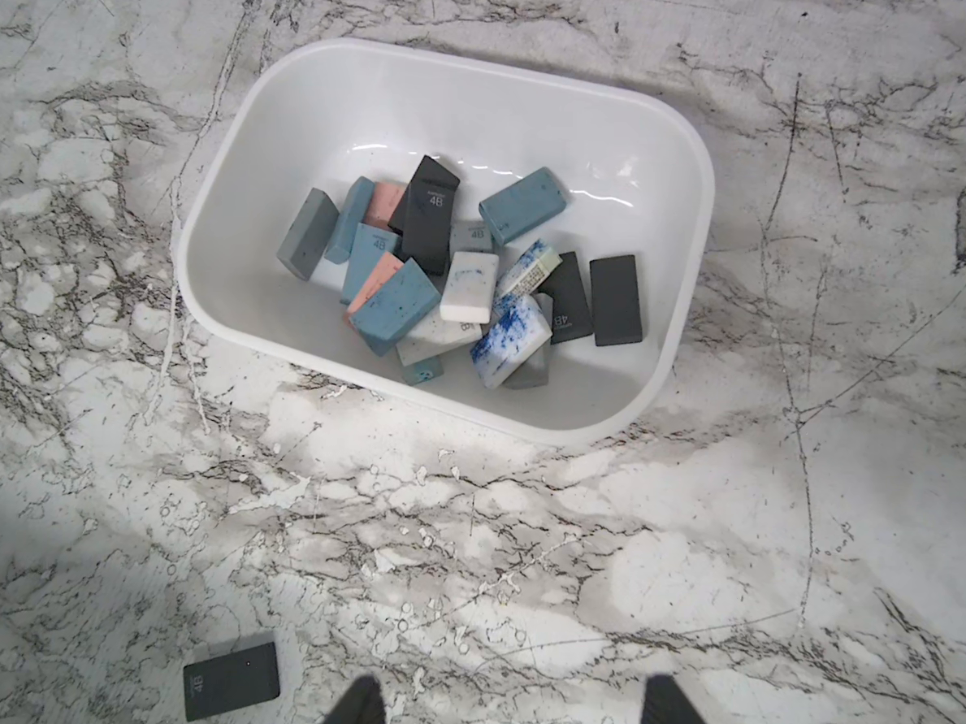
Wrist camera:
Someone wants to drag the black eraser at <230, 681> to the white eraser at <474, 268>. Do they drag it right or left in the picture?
right
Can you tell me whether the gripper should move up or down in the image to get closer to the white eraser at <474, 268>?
up
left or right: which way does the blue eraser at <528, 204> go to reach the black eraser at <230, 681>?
left
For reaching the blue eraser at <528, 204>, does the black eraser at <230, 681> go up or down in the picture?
up
